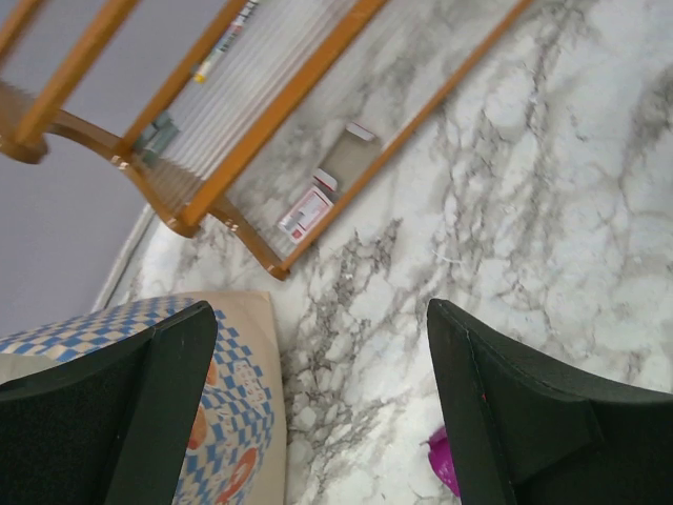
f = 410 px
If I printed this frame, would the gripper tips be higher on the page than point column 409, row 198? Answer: No
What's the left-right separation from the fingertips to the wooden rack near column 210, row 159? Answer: Left by 11.4cm
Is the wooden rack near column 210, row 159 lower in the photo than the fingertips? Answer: No
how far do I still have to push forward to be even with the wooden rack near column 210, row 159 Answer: Roughly 24.2cm
